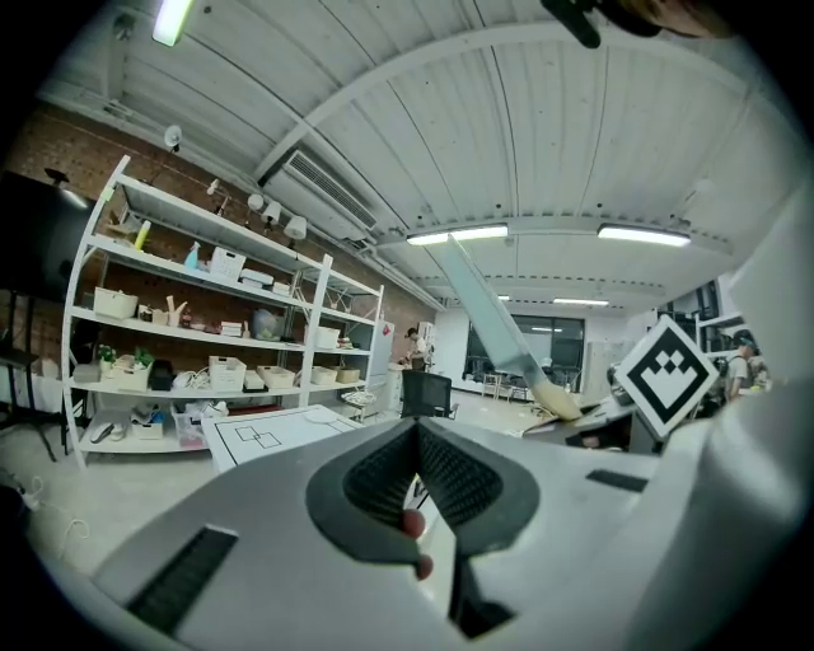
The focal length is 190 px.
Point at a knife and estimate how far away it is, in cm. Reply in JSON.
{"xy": [491, 318], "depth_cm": 17.8}
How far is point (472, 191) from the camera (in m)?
1.829
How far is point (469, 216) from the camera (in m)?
2.265
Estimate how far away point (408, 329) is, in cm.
462.7
